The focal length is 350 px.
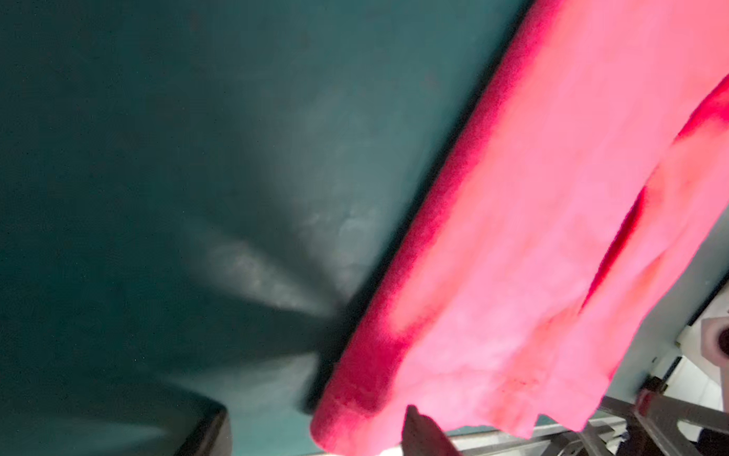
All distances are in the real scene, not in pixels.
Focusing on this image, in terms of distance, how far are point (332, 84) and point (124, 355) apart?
65mm

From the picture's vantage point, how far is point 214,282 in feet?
0.23

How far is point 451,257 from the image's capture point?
104mm

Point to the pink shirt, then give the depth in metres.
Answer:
[555, 203], 0.129 metres

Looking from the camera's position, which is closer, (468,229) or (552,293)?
(468,229)

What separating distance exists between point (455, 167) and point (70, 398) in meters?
0.10

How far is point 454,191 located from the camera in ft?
0.31

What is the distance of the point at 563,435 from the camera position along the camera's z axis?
290 mm

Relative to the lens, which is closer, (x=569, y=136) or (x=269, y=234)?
(x=269, y=234)

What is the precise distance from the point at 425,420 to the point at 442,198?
0.172 ft

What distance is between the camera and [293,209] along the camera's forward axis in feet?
0.24

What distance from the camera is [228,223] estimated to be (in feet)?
0.22

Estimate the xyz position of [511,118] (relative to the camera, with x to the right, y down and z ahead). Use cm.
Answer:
(3.6, -2.6, 9.5)

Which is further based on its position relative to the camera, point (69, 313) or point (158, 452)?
point (158, 452)

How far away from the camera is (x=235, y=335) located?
0.08 meters

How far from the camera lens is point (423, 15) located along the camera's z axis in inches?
2.89

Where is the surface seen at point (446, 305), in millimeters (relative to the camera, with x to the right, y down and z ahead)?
(24, 23, 112)

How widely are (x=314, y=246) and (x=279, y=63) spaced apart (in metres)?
0.04
